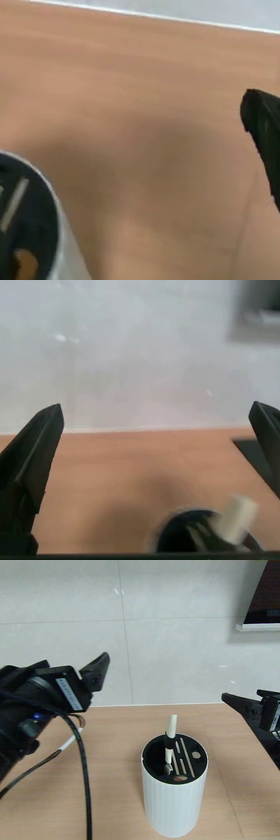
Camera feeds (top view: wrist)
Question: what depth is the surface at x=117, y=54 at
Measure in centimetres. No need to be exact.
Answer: 69 cm

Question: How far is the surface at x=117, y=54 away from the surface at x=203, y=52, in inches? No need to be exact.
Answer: 5 in

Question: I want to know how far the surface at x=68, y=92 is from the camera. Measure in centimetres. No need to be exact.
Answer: 64 cm

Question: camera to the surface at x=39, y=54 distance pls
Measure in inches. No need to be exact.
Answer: 28 in

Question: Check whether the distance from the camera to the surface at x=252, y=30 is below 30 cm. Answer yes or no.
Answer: no

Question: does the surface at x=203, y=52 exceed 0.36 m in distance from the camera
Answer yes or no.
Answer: yes

